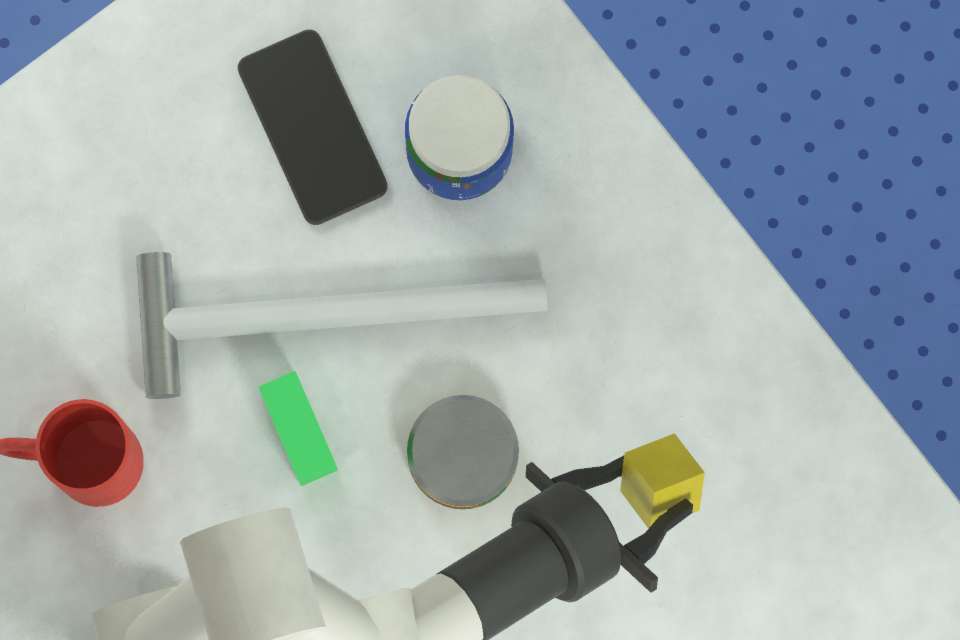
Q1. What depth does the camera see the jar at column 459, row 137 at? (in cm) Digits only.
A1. 252

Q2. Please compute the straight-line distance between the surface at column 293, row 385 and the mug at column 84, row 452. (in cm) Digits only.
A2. 17

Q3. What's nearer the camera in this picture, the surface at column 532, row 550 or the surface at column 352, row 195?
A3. surface at column 532, row 550

